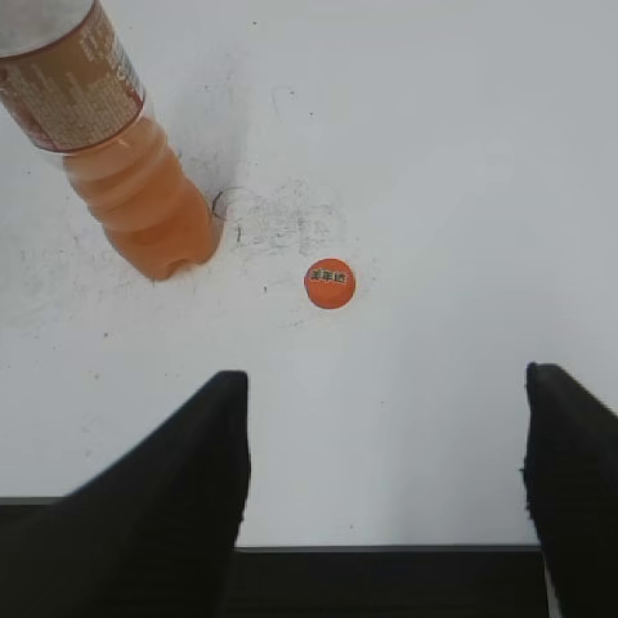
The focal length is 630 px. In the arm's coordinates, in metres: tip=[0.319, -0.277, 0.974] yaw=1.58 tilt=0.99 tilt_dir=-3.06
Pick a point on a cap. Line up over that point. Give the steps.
Cap: at (328, 283)
Spot straight below the gripper: (430, 571)
Gap right in the picture ~ -0.052 m
Gap up in the picture ~ 0.151 m
Picture right, in the arm's axes = (cos(yaw), sin(yaw)) = (cos(1.58), sin(1.58)) = (-0.009, 1.000)
Picture up, in the arm's axes = (-sin(yaw), cos(yaw)) = (-1.000, -0.009)
Move = gap right * picture right + gap up * picture up = -0.052 * (-0.009, 1.000) + 0.151 * (-1.000, -0.009) = (-0.151, -0.053) m
New position = tip + move = (0.319, -0.277) + (-0.151, -0.053) = (0.168, -0.330) m
Distance to move = sqrt((-0.151)**2 + (-0.053)**2) = 0.160 m
Lined up already (within 0.02 m)? 0.160 >= 0.02, so no
